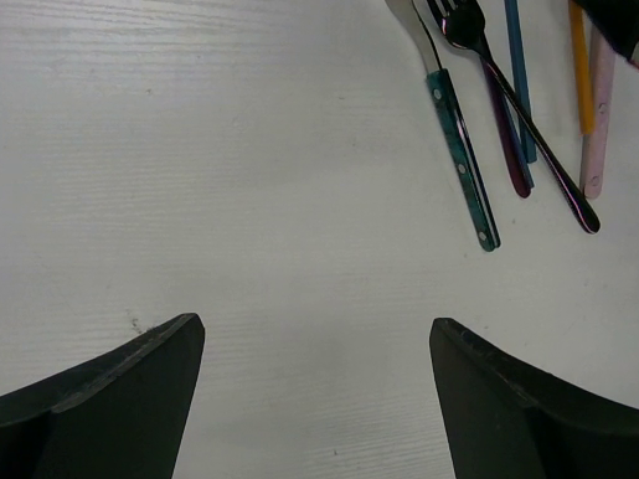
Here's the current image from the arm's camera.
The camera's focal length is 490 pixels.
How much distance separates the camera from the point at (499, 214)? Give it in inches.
12.1 in from the camera.
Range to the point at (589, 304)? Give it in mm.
It's 334 mm away.
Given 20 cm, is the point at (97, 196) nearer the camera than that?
No
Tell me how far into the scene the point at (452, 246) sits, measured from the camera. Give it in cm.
I'd estimate 30.4 cm.
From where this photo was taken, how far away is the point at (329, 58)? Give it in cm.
27.1 cm or so.
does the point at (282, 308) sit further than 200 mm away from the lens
Yes
